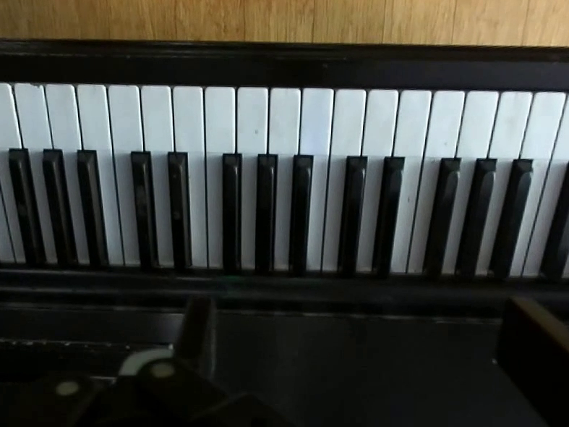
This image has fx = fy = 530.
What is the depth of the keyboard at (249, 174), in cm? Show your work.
Real size ≈ 17.9 cm
Edges: (248, 273), (252, 45)
Size in pixels = √((252 − 248)² + (273 − 45)²) = 228 px
Distance from the camera = focal length × real size / size in pixels = 530 × 17.9 / 228 = 41.6 cm
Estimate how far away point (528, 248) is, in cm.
42.2
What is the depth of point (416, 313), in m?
0.415
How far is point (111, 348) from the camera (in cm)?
34.7
